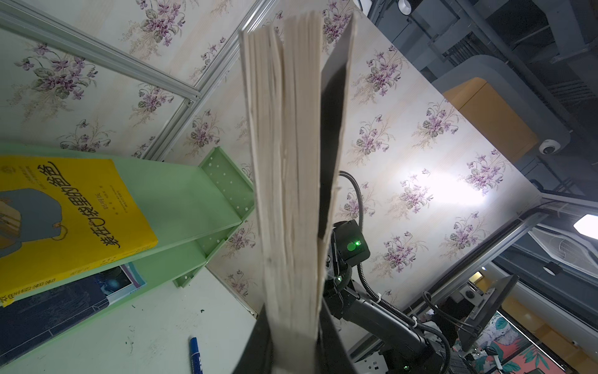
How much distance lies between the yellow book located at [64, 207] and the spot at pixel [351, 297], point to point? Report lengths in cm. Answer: 43.1 cm
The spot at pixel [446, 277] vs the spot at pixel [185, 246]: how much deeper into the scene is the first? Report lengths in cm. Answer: 15.8 cm
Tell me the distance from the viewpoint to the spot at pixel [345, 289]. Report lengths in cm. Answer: 39.0 cm
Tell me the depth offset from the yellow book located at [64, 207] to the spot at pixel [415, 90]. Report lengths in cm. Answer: 43.8 cm
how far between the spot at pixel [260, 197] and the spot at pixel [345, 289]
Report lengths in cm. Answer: 38.6 cm
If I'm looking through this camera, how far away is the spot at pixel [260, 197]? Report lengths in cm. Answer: 6.4 cm
